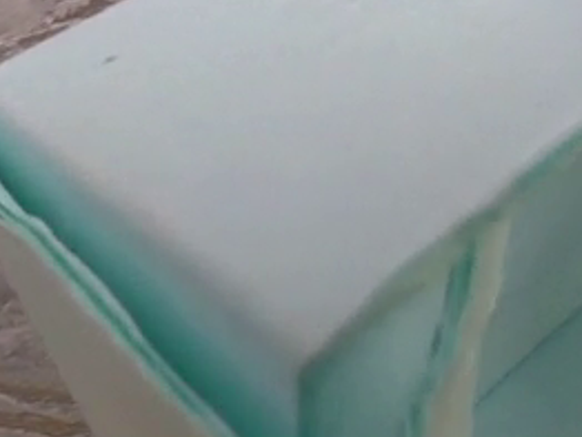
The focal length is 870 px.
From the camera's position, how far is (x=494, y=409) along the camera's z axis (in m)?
0.154

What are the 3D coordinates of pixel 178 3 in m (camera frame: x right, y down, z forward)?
(-0.009, -0.018, 0.073)

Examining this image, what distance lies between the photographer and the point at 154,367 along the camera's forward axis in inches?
2.36

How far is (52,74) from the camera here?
2.73 inches

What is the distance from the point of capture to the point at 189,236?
0.057m

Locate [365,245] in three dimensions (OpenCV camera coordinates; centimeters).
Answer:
(0.5, 0.2, 5.5)

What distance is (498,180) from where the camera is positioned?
0.057 m

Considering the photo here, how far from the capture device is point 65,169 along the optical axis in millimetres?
63

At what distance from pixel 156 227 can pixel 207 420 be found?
0.52 inches

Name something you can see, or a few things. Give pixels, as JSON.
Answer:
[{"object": "paper box", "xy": [329, 103]}]

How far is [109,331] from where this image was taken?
0.061m

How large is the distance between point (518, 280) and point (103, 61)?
0.287 feet

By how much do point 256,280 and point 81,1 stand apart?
0.649ft

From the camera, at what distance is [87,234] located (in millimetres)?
62
